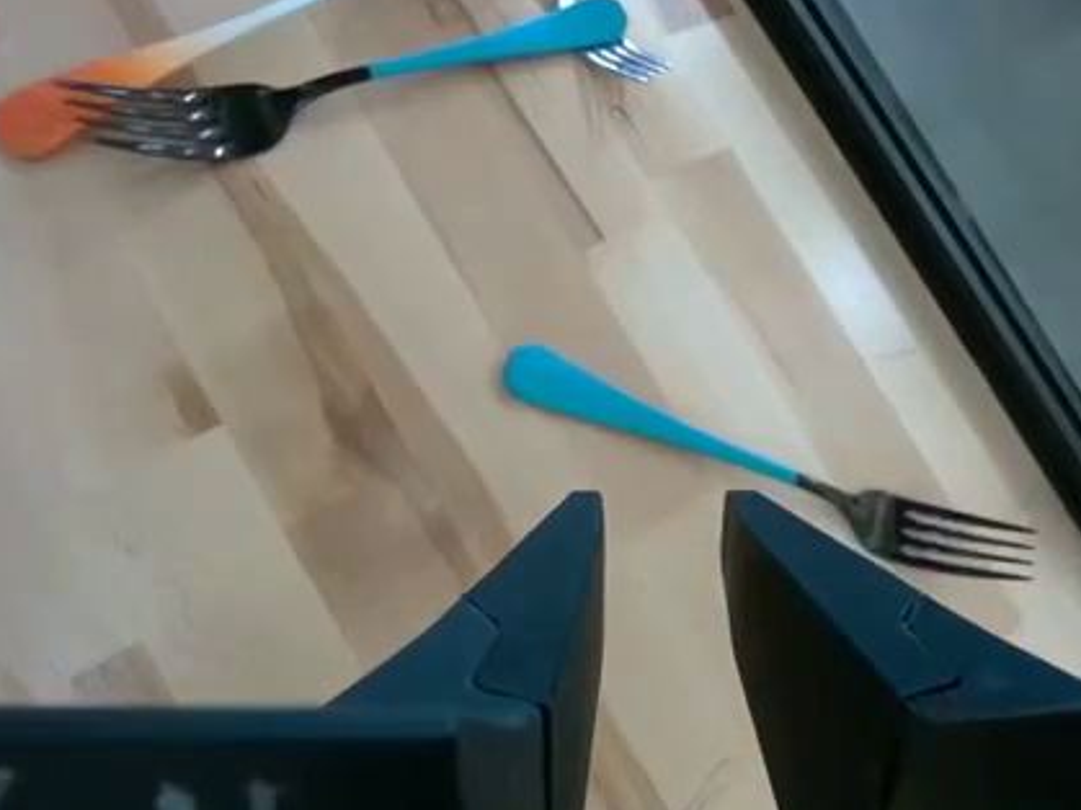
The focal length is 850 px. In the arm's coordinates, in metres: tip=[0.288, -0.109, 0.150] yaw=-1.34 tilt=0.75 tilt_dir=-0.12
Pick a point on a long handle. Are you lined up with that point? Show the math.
Long handle: at (581, 27)
Going straight down, the gripper lands at: (474, 618)
Offset right in the picture ~ 0.029 m
Offset up in the picture ~ 0.222 m
Picture right, in the arm's axes = (cos(yaw), sin(yaw)) = (cos(-1.34), sin(-1.34)) = (0.229, -0.973)
Picture up, in the arm's axes = (-sin(yaw), cos(yaw)) = (0.973, 0.229)
Move = offset right * picture right + offset up * picture up = 0.029 * (0.229, -0.973) + 0.222 * (0.973, 0.229) = (0.223, 0.023) m
Goal = tip + move = (0.288, -0.109) + (0.223, 0.023) = (0.511, -0.086) m
Distance to move = sqrt(0.223**2 + 0.023**2) = 0.224 m
Lined up (within 0.02 m)? 0.224 >= 0.02, so no
